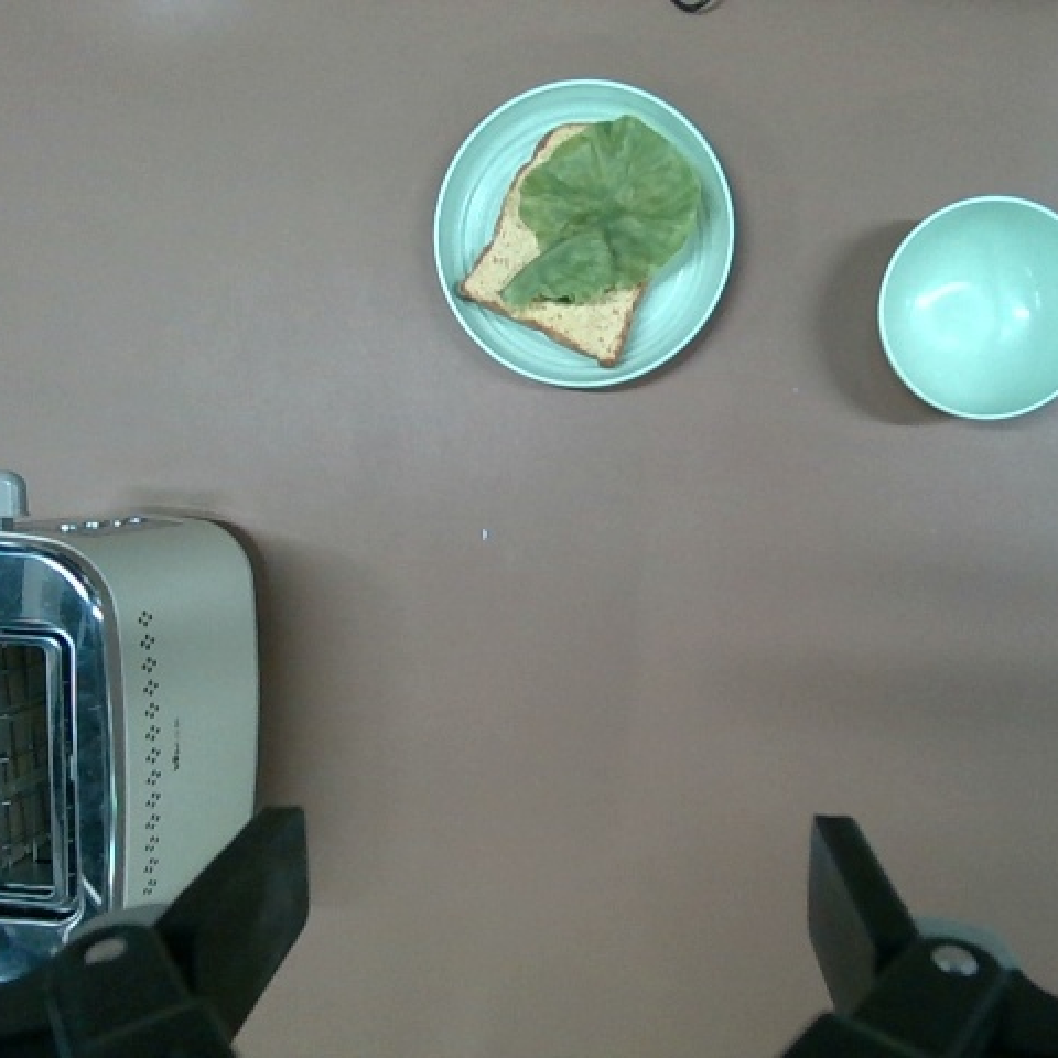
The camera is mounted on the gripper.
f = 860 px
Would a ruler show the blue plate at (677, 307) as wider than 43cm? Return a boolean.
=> false
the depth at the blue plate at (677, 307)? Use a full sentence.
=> Along the camera's viewing axis, the blue plate at (677, 307) is 0.57m out.
